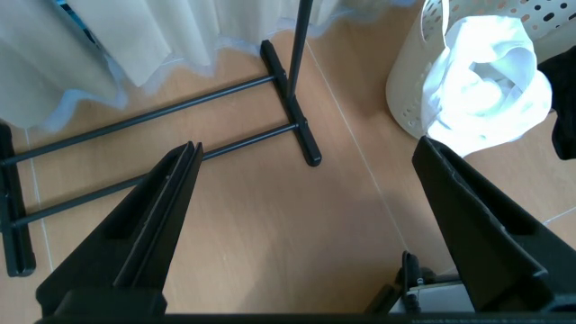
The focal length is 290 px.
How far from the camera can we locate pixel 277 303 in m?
0.711

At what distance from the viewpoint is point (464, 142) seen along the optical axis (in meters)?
0.560

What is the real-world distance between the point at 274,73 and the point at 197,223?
1.559ft

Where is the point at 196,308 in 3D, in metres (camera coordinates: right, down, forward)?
(-0.209, 0.347, 0.694)

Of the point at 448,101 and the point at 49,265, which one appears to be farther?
the point at 49,265

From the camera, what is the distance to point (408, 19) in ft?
3.279

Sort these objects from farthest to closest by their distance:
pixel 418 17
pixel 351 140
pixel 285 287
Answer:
pixel 351 140, pixel 285 287, pixel 418 17

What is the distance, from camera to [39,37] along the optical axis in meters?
0.592

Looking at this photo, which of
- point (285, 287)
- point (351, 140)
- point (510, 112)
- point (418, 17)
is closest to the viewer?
point (510, 112)

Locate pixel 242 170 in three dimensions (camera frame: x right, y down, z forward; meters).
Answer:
(-0.116, 0.024, 0.805)

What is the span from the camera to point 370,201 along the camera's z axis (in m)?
0.803

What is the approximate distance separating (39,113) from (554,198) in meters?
1.442

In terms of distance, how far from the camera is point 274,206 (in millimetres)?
782

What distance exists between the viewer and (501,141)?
523 millimetres

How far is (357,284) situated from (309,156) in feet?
1.153

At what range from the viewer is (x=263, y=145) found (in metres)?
0.830

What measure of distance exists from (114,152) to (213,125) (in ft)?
0.897

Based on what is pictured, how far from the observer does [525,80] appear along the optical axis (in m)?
0.519

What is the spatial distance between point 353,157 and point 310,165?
0.126 m

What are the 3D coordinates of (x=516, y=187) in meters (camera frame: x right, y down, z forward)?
(0.665, 0.076, 0.843)

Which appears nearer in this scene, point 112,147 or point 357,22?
point 112,147

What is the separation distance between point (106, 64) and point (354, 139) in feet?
2.236

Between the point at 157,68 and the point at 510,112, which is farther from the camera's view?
the point at 157,68
